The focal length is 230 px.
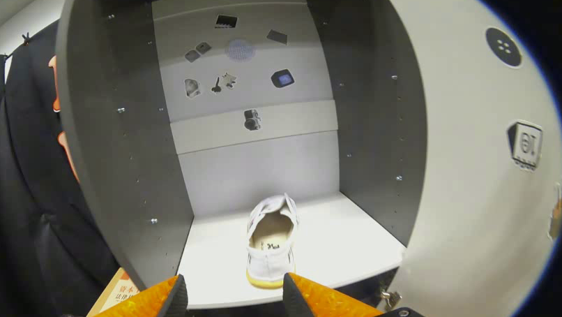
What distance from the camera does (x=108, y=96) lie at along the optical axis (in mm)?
178

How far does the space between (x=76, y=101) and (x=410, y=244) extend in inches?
15.66

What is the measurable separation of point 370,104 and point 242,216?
0.34 metres

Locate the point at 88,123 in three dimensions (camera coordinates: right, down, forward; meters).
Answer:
(-0.159, -0.041, 0.141)

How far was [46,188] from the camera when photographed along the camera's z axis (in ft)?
1.58

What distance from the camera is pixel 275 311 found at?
0.35 m

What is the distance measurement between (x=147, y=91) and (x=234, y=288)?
351 millimetres

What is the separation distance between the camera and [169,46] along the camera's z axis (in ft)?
1.24

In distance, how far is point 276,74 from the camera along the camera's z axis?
0.44m

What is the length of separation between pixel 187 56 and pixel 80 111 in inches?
12.87

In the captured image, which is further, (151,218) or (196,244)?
(196,244)

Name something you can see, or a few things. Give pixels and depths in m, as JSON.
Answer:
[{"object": "booklet", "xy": [120, 292], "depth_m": 0.372}, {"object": "white shoe", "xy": [271, 241], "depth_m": 0.267}, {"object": "grey shoe cabinet", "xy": [117, 153], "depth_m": 0.186}]

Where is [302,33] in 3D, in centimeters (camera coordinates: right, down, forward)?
(6.4, -31.8, 43.4)

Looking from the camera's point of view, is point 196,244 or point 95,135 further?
point 196,244

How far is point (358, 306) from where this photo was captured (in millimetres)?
89

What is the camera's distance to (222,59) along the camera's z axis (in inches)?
16.25

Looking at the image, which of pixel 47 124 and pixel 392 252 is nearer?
pixel 392 252

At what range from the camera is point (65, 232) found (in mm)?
522
